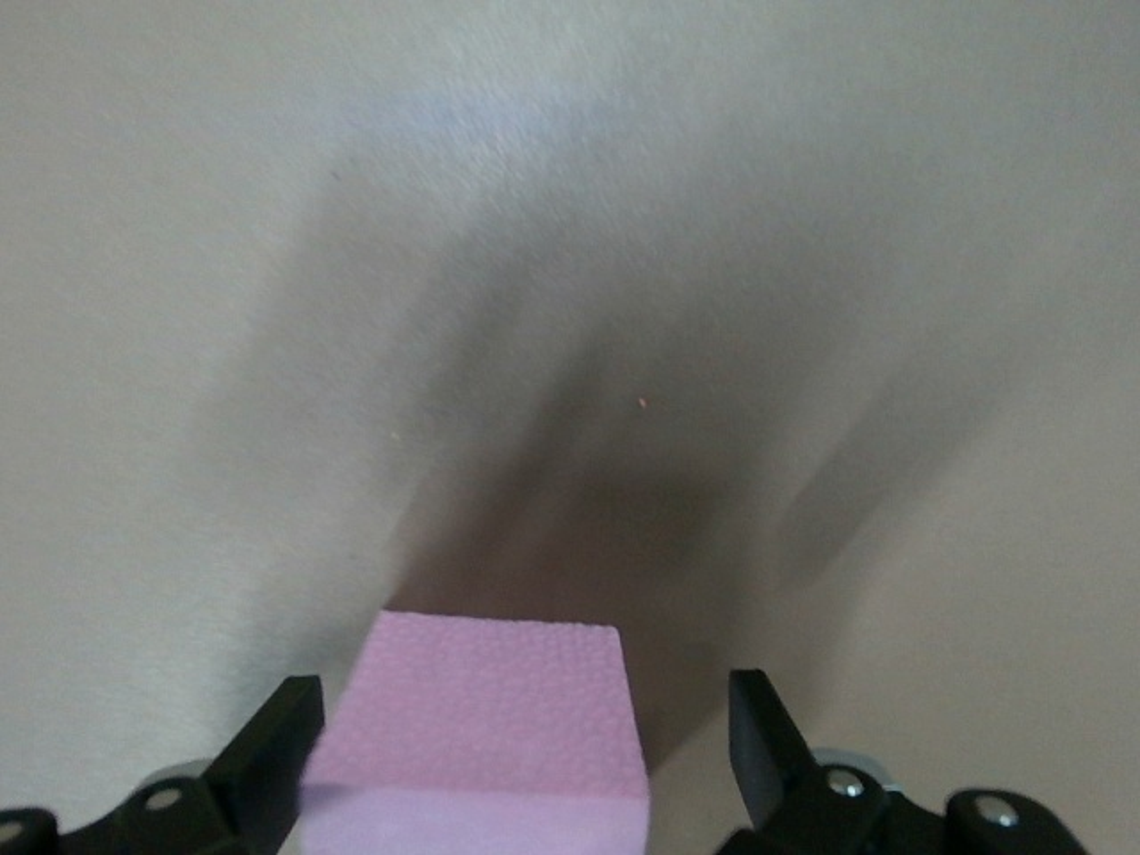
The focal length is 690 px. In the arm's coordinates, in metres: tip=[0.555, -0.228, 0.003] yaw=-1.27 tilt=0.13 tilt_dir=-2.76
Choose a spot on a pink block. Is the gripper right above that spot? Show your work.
Pink block: at (483, 720)
Spot straight below the gripper: (528, 681)
Offset right in the image ≈ -0.007 m
Offset up in the image ≈ 0.013 m, after correcting for the viewing angle (in raw pixels, the point is below the landing spot)
Image right, in the arm's axes = (cos(yaw), sin(yaw)) = (cos(-1.27), sin(-1.27)) = (0.296, -0.955)
Image up, in the arm's axes = (-sin(yaw), cos(yaw)) = (0.955, 0.296)
Move = offset right × image right + offset up × image up = -0.007 × (0.296, -0.955) + 0.013 × (0.955, 0.296) = (0.010, 0.011) m
New position = tip + move = (0.555, -0.228) + (0.010, 0.011) = (0.565, -0.217) m
Length of the move = √(0.010² + 0.011²) = 0.015 m
Lined up (within 0.02 m)? 0.015 < 0.02, so yes
